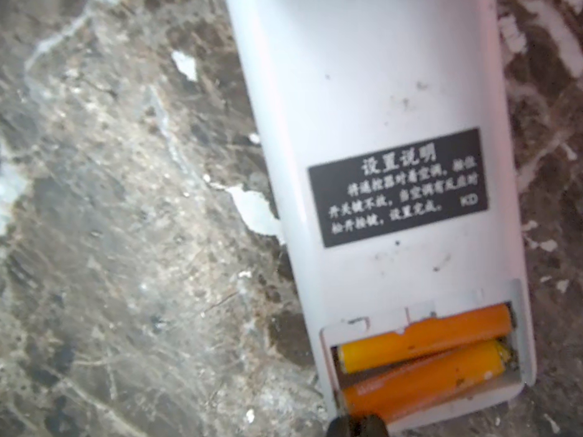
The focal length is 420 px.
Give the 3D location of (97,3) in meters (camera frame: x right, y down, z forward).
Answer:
(-0.043, -0.046, 0.100)

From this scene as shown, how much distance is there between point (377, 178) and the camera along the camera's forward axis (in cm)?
8.5

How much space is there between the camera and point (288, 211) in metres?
0.090

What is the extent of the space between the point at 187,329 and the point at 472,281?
7.4cm

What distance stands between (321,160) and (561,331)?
0.085 meters

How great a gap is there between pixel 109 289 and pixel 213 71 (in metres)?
0.058

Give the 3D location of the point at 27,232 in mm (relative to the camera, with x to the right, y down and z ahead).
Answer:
(-64, 3, 114)

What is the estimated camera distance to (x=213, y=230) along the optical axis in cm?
11.1

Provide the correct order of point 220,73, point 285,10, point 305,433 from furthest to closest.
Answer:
point 305,433 → point 220,73 → point 285,10

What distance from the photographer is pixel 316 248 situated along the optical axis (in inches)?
3.53

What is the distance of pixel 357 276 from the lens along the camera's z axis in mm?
90

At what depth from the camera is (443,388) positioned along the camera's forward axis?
0.095 meters

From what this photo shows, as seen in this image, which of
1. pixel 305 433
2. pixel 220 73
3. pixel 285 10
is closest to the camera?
pixel 285 10

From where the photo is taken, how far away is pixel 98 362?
121 millimetres

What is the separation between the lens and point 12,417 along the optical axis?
126mm

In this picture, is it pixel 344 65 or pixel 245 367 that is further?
pixel 245 367

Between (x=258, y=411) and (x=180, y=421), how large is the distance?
22mm

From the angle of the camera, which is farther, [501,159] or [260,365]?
[260,365]

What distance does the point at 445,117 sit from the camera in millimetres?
82

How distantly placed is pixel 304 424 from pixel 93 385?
0.188 feet

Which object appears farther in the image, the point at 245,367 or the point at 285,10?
the point at 245,367

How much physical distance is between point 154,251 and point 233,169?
0.093 feet

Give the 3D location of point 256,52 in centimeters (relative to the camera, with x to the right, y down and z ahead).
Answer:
(-0.6, -3.0, 8.2)
